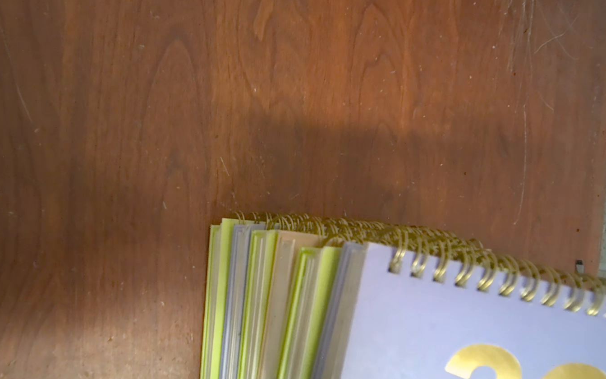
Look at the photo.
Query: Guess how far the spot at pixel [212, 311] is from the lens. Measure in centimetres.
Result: That's 15 centimetres.
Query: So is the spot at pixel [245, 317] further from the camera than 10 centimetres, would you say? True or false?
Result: True
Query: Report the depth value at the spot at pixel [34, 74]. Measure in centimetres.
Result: Its depth is about 12 centimetres.
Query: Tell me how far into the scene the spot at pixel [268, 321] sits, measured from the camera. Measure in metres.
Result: Its depth is about 0.12 metres.
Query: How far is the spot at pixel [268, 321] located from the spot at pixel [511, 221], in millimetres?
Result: Looks like 304 millimetres.
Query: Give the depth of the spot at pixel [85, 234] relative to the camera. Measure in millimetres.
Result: It's 125 millimetres away.
